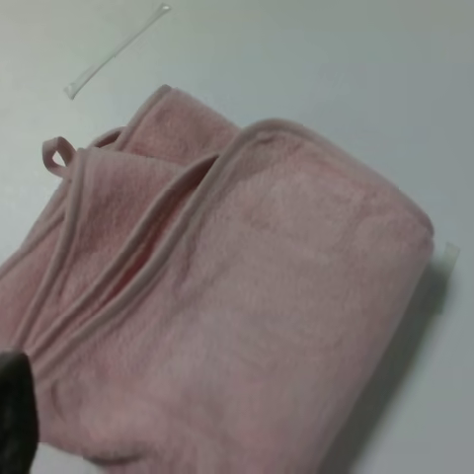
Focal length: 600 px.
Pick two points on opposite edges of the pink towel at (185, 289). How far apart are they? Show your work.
Actual span ≈ 19.3 cm
Edge pixels: (40, 215), (364, 381)
Span in the image = √((364 - 40)² + (381 - 215)²) = 364 px
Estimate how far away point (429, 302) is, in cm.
32.7
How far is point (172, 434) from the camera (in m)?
0.26
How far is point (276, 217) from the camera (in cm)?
29.2
